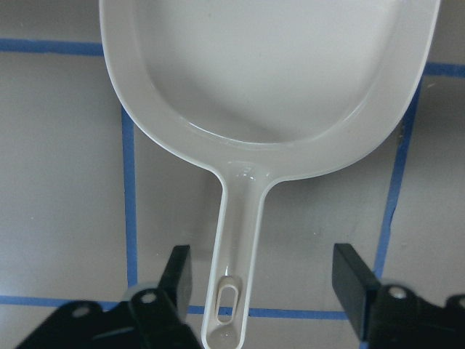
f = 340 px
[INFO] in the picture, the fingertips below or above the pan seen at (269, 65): below
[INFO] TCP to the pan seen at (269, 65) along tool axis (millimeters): 138
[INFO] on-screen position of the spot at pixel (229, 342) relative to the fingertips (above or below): below
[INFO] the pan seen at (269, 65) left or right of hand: right
